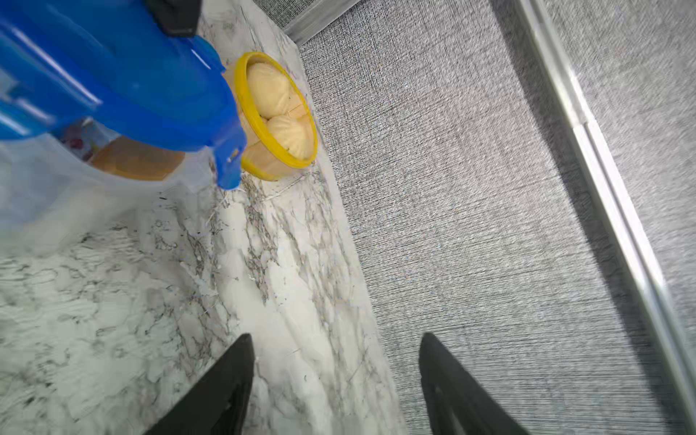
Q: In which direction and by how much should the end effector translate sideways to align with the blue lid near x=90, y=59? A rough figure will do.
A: 0.08 meters left
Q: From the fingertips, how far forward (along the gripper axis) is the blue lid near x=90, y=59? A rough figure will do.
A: 0.03 meters
